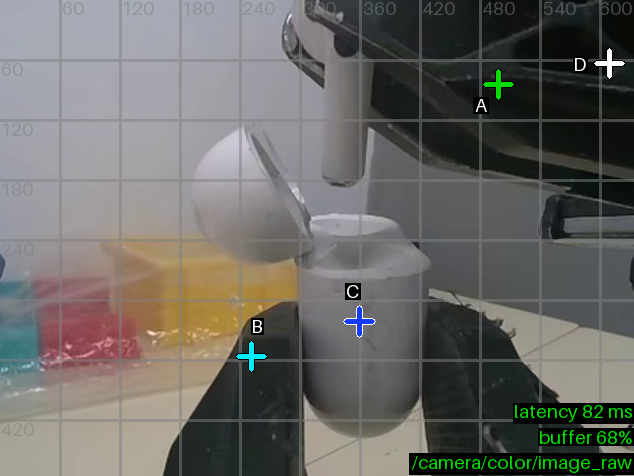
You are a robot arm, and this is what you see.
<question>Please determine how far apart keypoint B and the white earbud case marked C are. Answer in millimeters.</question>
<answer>16 mm</answer>
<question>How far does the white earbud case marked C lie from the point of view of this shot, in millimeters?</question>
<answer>80 mm</answer>
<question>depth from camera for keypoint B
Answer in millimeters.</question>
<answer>75 mm</answer>
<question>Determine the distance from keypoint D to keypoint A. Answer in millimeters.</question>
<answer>12 mm</answer>
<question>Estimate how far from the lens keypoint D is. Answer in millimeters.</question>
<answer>63 mm</answer>
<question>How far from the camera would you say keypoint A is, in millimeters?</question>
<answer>64 mm</answer>
